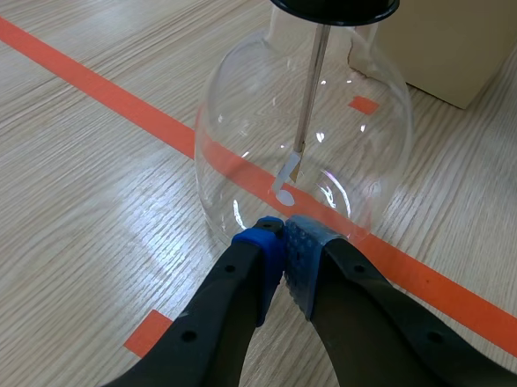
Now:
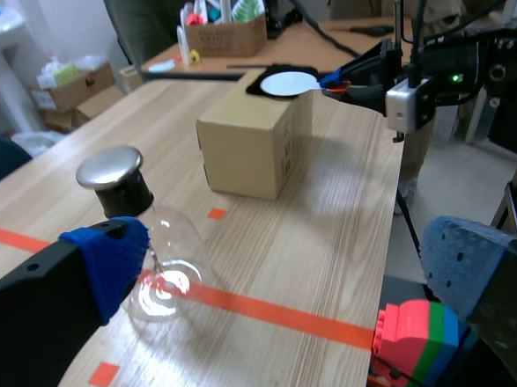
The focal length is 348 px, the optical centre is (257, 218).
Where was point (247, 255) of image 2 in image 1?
[423, 187]
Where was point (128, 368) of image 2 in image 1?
hidden
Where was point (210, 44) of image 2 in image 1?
out of view
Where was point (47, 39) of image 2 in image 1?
out of view
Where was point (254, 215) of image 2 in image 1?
[431, 122]
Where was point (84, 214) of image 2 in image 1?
[148, 38]
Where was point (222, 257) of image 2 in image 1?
[379, 177]
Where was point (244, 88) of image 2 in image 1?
out of view
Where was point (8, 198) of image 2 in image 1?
out of view
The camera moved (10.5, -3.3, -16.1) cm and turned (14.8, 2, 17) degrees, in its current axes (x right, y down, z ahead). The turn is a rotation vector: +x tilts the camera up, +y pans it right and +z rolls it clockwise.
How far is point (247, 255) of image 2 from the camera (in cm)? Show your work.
Same point in image 1: (423, 187)
Lens distortion: small
Corrected for the turn = (423, 187) rotated by (-14.8, -2, -17) degrees = (405, 231)
Parallax in x = 405 - 247 = 158 px
Pixels from centre = 405 - 257 = 148 px
Depth = (focal length * move right - pixels from centre * move ahead) / parallax = (348 * 10.5 - 148 * (-16.1)) / 158 = (3654 - (-2382.8)) / 158 = 6036.8 / 158 = 38.2 cm
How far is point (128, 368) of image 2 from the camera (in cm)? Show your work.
Same point in image 1: hidden, so can't triangulate
Depth: about 29.6 cm
